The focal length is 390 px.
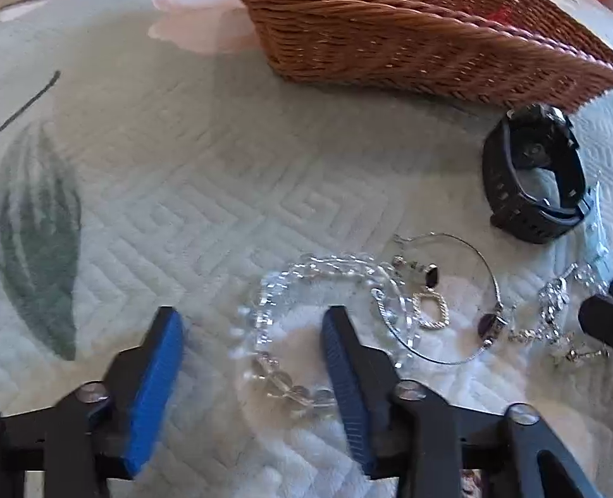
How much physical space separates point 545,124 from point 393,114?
8.6 cm

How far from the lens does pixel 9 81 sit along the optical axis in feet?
0.631

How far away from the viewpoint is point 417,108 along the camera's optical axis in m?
0.212

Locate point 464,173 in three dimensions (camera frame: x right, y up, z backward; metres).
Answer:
(0.082, 0.037, -0.187)

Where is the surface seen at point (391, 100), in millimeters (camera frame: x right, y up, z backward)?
(52, 86, -214)

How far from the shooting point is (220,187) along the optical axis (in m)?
0.160

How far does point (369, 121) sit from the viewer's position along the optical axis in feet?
0.654

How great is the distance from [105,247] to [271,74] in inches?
5.60

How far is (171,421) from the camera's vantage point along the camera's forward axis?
10.6 cm

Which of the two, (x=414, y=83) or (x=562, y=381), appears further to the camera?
(x=414, y=83)

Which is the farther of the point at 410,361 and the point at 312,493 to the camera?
the point at 410,361

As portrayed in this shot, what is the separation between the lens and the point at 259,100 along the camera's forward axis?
198mm

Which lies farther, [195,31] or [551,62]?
[195,31]

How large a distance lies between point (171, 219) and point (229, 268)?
0.032 metres

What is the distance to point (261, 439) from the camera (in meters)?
0.108

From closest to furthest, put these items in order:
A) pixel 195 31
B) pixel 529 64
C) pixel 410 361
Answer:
pixel 410 361 → pixel 529 64 → pixel 195 31

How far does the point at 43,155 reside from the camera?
158mm

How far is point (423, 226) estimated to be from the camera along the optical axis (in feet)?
0.535

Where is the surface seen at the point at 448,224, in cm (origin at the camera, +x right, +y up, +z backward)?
(6.3, 1.0, -16.6)

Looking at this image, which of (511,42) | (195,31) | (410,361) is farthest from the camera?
(195,31)

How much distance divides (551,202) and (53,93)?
299 mm

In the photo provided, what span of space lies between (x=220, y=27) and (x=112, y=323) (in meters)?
0.228

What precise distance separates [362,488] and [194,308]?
0.082 metres
